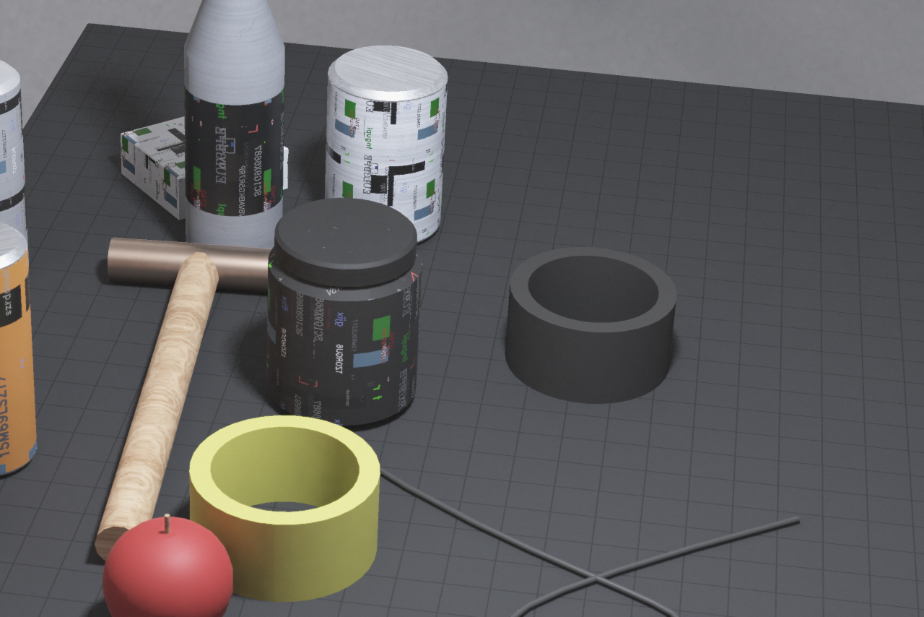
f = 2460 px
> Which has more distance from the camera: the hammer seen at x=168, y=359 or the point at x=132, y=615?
The hammer seen at x=168, y=359.
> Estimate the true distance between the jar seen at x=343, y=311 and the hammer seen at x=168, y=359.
0.12m.
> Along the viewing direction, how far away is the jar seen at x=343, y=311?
1.33m.
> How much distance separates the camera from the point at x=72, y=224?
1.56m.
